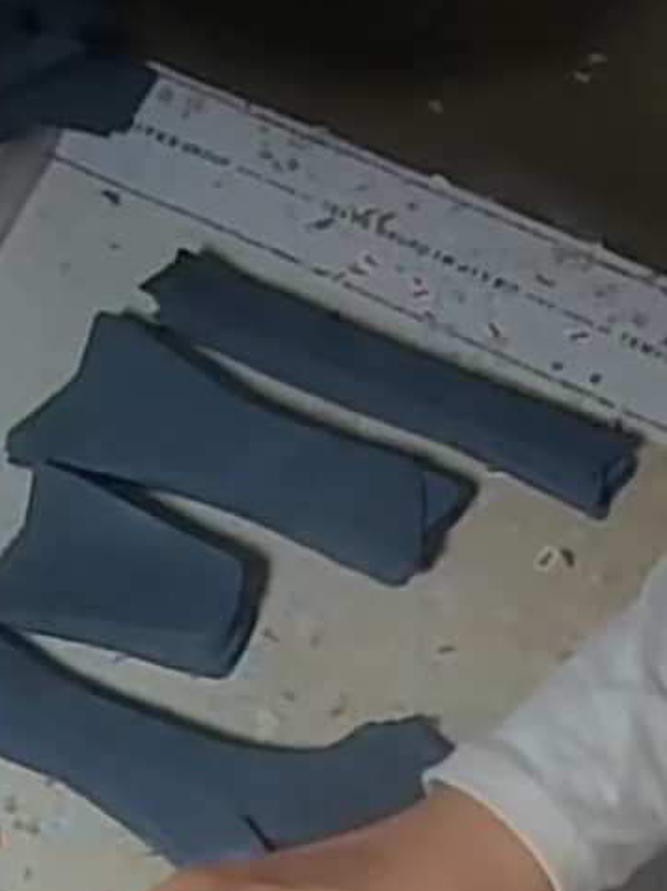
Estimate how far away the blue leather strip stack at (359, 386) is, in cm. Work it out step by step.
Endpoints: (155, 279), (628, 480)
Physical size ≈ 20.7 cm
Size in the image = √((628 - 155)² + (480 - 279)²) = 514 px
Focal length ≈ 1420 px
Depth = focal length · physical size / size in the image = 1420 · 20.7 / 514 = 57.2 cm
